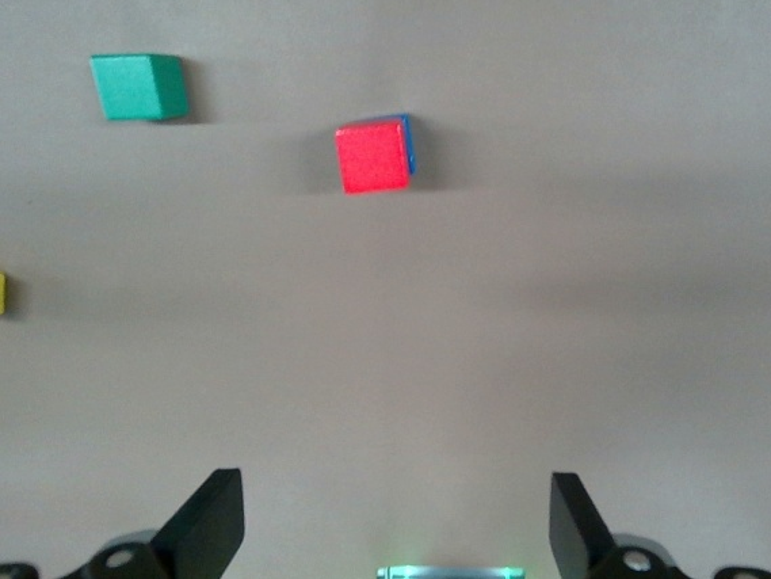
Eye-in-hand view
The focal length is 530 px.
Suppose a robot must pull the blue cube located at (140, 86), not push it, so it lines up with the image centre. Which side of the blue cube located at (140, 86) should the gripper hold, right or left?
right

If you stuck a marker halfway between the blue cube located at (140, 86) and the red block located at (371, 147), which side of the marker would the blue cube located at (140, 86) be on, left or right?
left

